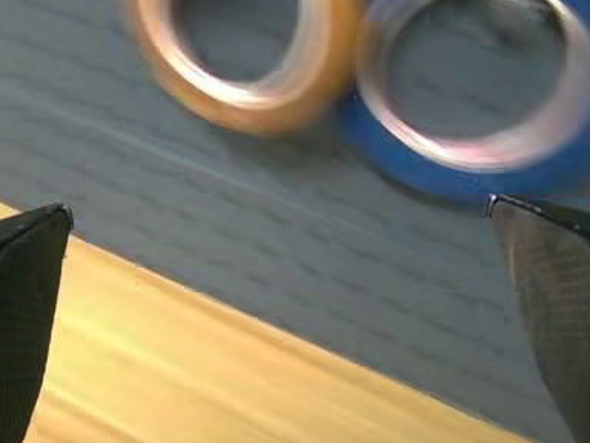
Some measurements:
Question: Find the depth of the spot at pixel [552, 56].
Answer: 212 millimeters

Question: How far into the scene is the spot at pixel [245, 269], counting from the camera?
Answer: 340 millimeters

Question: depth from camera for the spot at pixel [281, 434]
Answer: 318 millimeters

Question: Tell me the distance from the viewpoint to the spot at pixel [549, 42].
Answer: 210 millimeters

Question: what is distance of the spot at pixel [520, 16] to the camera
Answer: 205 millimeters

